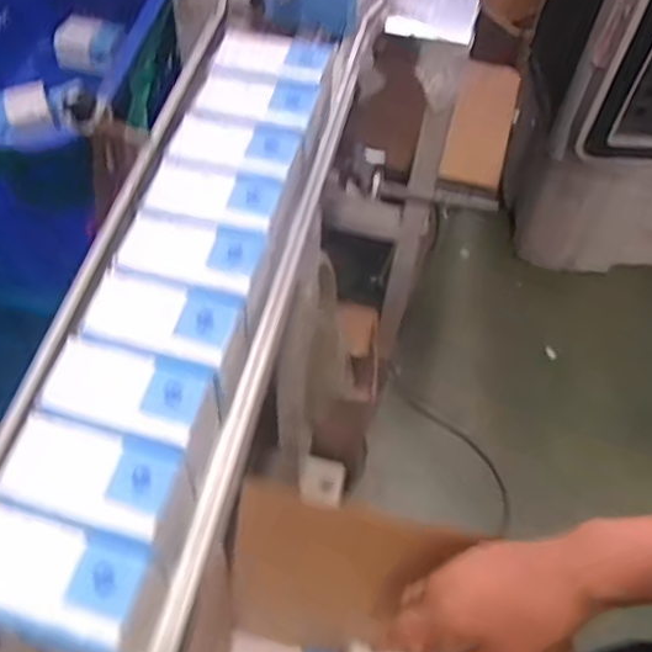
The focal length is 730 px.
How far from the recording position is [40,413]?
515mm

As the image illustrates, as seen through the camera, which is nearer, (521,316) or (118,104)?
(118,104)

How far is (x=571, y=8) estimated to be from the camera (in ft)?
4.505

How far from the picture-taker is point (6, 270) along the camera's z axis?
112.8 centimetres

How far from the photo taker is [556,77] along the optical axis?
4.849 ft

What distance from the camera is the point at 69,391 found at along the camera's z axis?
525 millimetres

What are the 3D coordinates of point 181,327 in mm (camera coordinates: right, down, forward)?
(-113, 1, 559)

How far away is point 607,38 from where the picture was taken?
1.316 meters

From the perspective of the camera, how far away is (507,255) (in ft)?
5.965

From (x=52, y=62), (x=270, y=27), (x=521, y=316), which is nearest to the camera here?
(x=270, y=27)

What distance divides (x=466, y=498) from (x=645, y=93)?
830 mm

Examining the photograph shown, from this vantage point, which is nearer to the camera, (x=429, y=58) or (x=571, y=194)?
(x=429, y=58)

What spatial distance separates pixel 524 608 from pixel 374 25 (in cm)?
65.8

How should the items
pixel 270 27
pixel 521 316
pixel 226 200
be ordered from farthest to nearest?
pixel 521 316 → pixel 270 27 → pixel 226 200

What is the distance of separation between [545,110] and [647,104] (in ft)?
0.706

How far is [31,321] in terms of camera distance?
114.3 cm

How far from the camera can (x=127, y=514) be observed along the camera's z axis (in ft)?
1.574

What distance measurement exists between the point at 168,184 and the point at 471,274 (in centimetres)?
121.9

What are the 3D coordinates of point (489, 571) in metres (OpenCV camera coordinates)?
(0.100, 0.152, 0.469)

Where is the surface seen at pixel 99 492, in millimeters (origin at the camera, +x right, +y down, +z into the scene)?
(-155, 114, 487)

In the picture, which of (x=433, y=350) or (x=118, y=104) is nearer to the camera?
(x=118, y=104)

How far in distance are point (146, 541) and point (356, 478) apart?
3.261 ft

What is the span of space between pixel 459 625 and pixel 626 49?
44.71 inches
